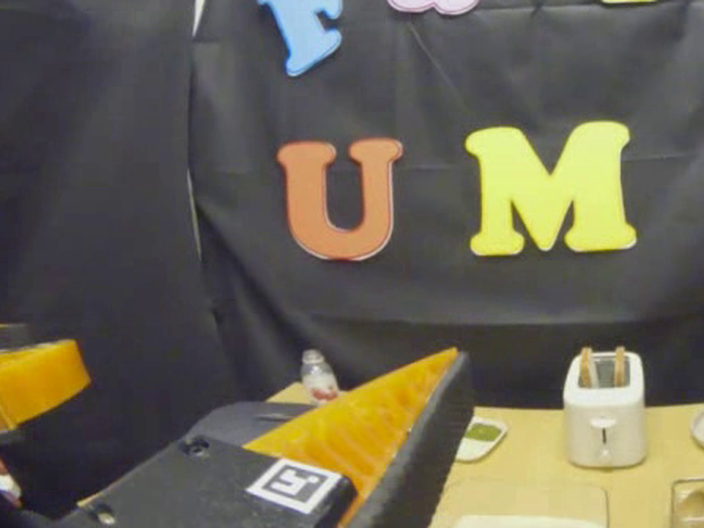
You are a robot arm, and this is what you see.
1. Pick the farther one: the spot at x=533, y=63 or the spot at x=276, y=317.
The spot at x=276, y=317
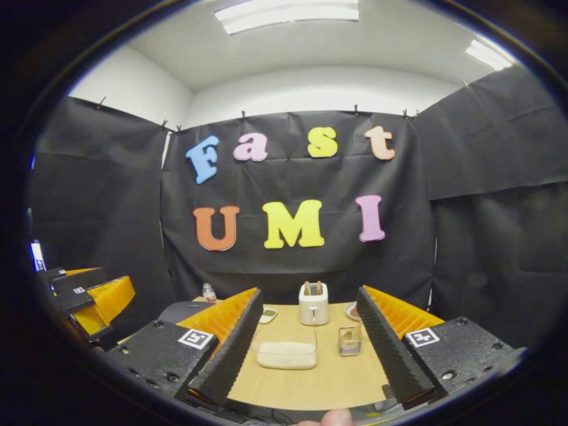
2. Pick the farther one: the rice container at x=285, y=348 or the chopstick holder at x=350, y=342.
The rice container
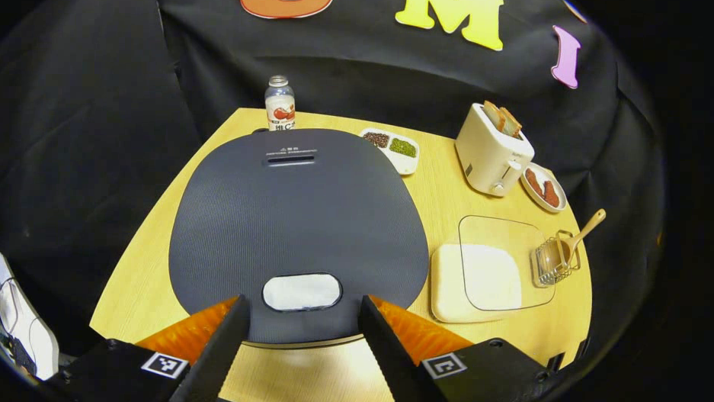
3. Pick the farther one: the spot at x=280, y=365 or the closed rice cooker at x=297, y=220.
The spot at x=280, y=365
